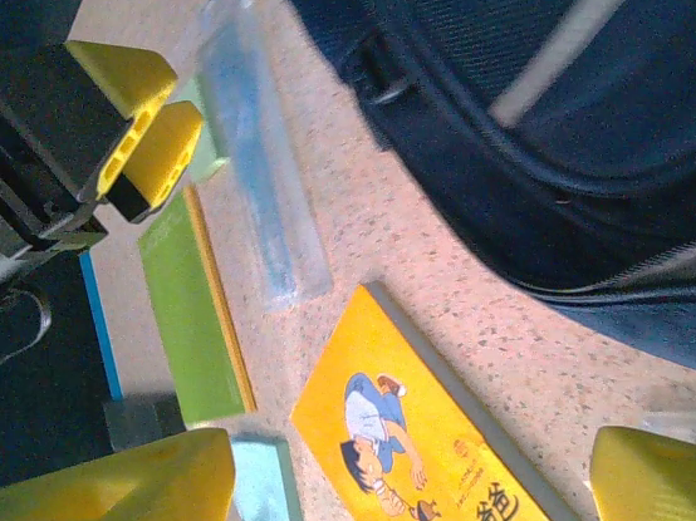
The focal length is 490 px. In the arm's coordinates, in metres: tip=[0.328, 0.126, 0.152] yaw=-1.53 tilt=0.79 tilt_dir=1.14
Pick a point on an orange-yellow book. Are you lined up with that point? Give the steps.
Orange-yellow book: pixel (436, 485)
Where the gripper would land if lowered straight down: (645, 320)
Gap right in the picture ≈ -0.099 m
Gap up in the picture ≈ -0.105 m
Picture right, in the arm's axes = (cos(yaw), sin(yaw)) = (cos(-1.53), sin(-1.53)) = (0.041, -0.999)
Picture up, in the arm's axes = (-sin(yaw), cos(yaw)) = (0.999, 0.041)
Move = gap right × picture right + gap up × picture up = -0.099 × (0.041, -0.999) + (-0.105) × (0.999, 0.041) = (-0.109, 0.095) m
New position = tip + move = (0.328, 0.126) + (-0.109, 0.095) = (0.219, 0.221) m
Distance to move = √((-0.109)² + 0.095²) = 0.145 m
Lined up (within 0.02 m)? 0.145 ≥ 0.02, so no
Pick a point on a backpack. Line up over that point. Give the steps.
Backpack: pixel (596, 119)
Where the gripper would land if lowered straight down: (645, 320)
Gap right in the picture ≈ -0.001 m
Gap up in the picture ≈ 0.071 m
Picture right, in the arm's axes = (cos(yaw), sin(yaw)) = (cos(-1.53), sin(-1.53)) = (0.041, -0.999)
Picture up, in the arm's axes = (-sin(yaw), cos(yaw)) = (0.999, 0.041)
Move = gap right × picture right + gap up × picture up = -0.001 × (0.041, -0.999) + 0.071 × (0.999, 0.041) = (0.071, 0.004) m
New position = tip + move = (0.328, 0.126) + (0.071, 0.004) = (0.399, 0.130) m
Distance to move = √(0.071² + 0.004²) = 0.071 m
Lined up before moving (within 0.02 m)? 0.071 ≥ 0.02, so no
